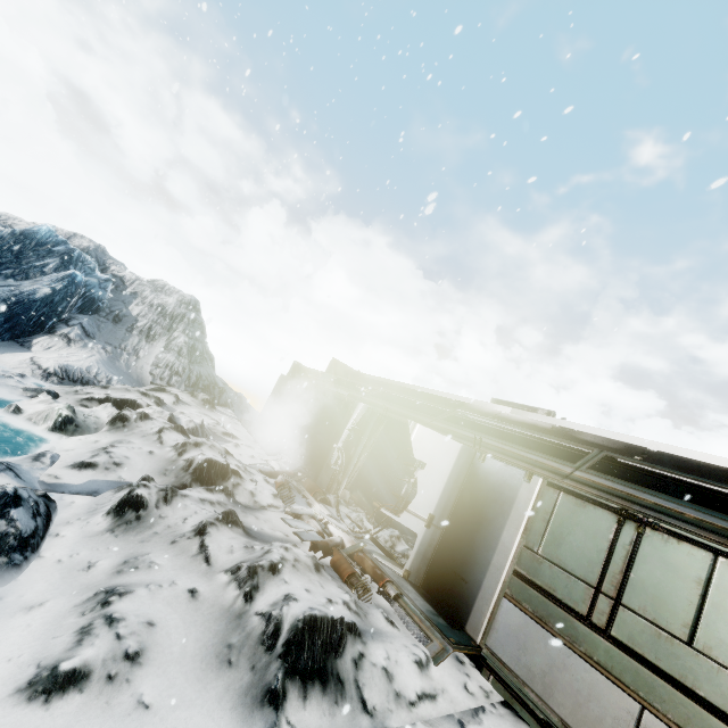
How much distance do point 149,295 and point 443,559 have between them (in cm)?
2034

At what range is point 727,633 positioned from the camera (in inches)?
143

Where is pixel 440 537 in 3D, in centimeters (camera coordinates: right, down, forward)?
(143, 322, 677)

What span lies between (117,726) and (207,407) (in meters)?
14.1

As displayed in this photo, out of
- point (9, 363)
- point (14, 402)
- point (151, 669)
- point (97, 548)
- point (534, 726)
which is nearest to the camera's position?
point (151, 669)

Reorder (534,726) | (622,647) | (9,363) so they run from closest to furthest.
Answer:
1. (622,647)
2. (534,726)
3. (9,363)

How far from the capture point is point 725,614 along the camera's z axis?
3.70 meters

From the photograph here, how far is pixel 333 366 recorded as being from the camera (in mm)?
19469

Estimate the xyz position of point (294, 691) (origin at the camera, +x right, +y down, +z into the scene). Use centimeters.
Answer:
(-71, 332, 370)

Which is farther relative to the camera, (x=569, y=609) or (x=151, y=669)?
(x=569, y=609)

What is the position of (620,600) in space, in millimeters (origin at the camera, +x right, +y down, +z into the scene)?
(3075, 2829, 4363)

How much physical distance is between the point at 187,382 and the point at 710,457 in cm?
1895

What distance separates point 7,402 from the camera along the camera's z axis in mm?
9422

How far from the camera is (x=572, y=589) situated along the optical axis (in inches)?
188

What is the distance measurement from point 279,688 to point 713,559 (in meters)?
4.76

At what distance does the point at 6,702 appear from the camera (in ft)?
9.52

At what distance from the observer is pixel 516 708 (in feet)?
15.3

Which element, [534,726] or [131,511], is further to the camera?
[131,511]

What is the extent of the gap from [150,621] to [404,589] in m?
3.95

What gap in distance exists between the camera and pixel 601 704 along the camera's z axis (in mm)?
4082

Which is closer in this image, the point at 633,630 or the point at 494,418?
the point at 633,630

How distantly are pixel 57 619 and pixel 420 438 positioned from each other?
18.8 feet

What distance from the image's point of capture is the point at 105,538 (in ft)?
17.0
